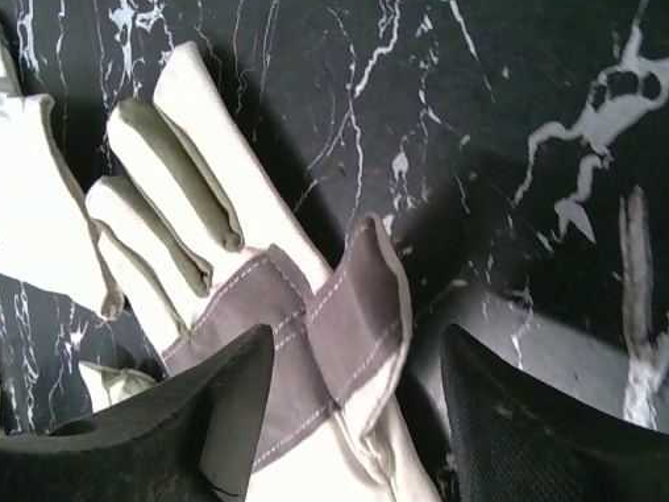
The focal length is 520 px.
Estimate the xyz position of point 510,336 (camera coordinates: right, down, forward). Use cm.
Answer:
(5.4, 2.7, 15.6)

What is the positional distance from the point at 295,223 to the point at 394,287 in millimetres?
55

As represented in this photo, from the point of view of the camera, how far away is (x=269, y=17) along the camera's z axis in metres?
0.192

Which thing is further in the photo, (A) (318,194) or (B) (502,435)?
(A) (318,194)

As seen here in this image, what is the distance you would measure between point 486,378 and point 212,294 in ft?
0.522

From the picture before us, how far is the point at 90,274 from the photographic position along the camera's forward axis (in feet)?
0.994

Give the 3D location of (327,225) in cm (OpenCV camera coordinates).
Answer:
(-0.2, -0.9, 19.5)

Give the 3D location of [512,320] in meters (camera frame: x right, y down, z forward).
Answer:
(0.055, 0.021, 0.155)

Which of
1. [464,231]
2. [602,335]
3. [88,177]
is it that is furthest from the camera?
[88,177]

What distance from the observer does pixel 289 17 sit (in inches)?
7.33

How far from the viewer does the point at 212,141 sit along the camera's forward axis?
0.685ft

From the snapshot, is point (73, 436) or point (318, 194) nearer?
point (73, 436)

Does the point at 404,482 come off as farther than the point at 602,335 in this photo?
Yes

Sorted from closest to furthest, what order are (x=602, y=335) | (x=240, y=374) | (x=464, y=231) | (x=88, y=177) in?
(x=240, y=374)
(x=602, y=335)
(x=464, y=231)
(x=88, y=177)

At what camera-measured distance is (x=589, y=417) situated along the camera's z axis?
0.077 meters

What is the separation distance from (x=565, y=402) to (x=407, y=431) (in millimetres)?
100

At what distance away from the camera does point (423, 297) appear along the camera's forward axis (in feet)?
0.570

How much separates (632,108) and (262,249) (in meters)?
0.138

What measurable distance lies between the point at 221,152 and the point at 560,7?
130 millimetres

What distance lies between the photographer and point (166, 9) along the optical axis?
8.97 inches

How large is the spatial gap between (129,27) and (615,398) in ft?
0.825

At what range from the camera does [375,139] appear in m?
0.173

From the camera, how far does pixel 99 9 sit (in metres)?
0.260
